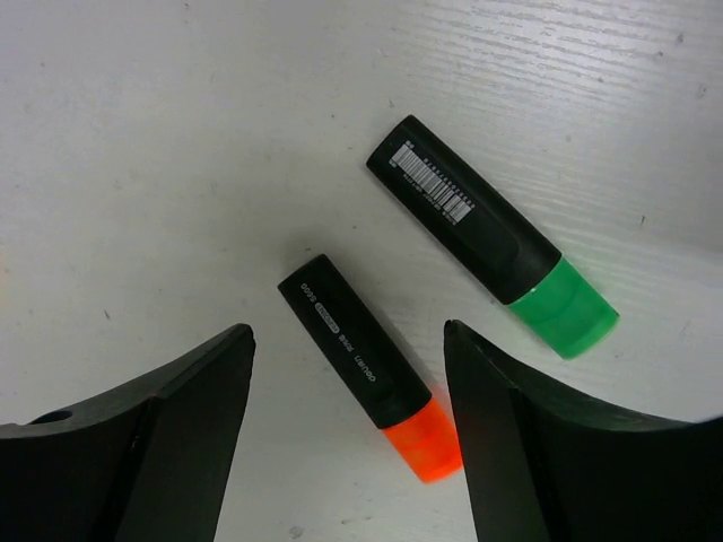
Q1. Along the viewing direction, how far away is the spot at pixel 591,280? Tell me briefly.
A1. 7 inches from the camera.

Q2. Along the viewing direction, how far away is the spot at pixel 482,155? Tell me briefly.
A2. 6 inches from the camera.

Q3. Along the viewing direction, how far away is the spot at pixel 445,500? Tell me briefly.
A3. 8 inches from the camera.

